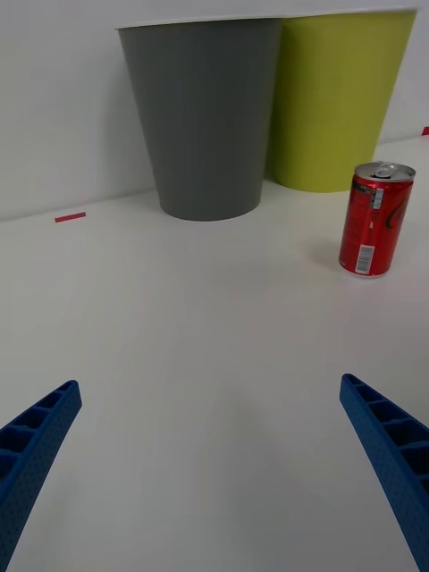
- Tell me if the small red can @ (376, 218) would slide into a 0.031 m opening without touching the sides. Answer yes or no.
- No
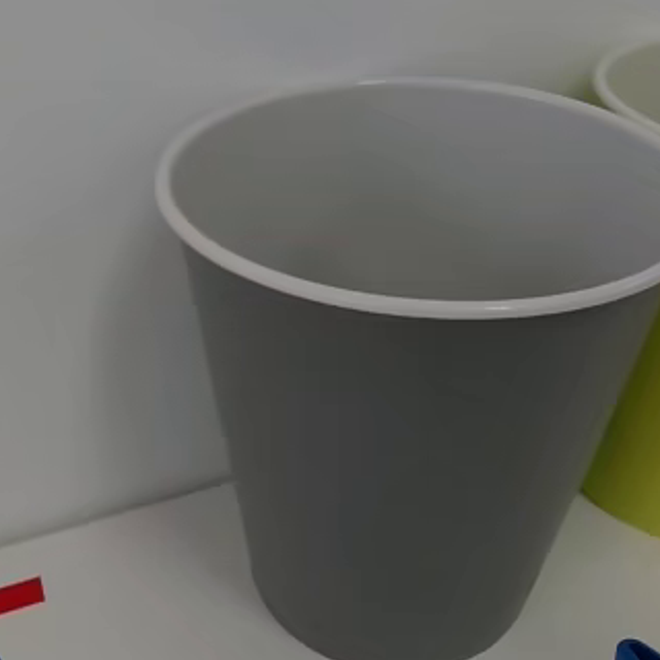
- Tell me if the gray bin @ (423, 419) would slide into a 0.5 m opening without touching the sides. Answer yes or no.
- Yes
